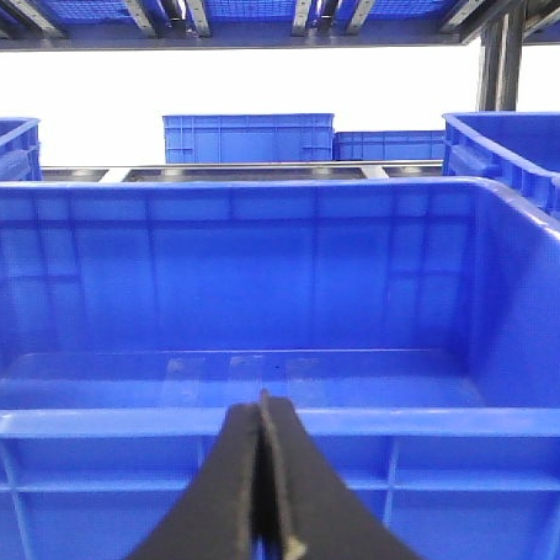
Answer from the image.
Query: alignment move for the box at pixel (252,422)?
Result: 0.2 cm to the left / 1.3 cm up.
